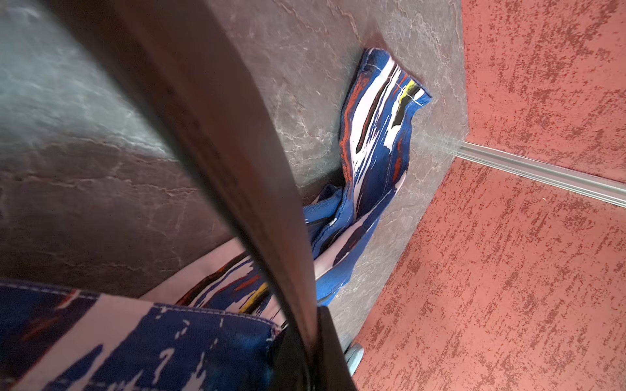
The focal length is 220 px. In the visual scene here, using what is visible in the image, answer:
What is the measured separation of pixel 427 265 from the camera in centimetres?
61.4

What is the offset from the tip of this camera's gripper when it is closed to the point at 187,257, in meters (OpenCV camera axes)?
(-0.091, -0.007, 0.066)

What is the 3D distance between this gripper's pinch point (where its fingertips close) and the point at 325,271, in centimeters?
17.1

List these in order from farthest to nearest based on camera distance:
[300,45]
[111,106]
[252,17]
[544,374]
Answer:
[544,374] > [300,45] > [252,17] > [111,106]

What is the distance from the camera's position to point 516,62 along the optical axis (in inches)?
12.82

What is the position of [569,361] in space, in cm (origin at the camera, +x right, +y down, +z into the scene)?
(51.9, 31.5, 43.9)

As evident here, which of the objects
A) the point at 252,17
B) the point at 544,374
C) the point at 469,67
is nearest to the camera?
the point at 252,17

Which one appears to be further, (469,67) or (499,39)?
(469,67)

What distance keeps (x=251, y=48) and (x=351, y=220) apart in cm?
19.7

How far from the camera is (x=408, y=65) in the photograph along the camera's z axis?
10.29 inches

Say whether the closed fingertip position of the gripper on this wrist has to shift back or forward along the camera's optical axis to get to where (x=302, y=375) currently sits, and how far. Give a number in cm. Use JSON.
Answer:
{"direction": "back", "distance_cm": 3.1}

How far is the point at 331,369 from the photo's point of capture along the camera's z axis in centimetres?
6.2

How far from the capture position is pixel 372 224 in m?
0.281

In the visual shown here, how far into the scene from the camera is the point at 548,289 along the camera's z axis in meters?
0.478

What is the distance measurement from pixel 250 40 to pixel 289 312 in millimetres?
141

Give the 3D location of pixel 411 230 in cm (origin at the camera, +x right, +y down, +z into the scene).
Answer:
(25.8, 8.6, 56.2)

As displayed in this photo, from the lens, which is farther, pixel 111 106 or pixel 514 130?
pixel 514 130

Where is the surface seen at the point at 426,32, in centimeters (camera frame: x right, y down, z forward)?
(13.8, -18.0, 25.9)

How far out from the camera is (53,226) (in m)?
0.106

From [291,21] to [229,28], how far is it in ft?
0.147

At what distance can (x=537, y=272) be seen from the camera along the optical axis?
492 millimetres

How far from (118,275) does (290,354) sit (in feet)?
0.424

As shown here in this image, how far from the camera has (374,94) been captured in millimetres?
228

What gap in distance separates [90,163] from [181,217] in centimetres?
5.4

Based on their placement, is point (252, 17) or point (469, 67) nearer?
point (252, 17)

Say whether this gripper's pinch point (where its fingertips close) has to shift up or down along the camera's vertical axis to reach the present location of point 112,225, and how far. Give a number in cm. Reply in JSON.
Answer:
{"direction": "up", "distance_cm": 3.4}

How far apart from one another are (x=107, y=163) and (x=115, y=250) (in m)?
0.050
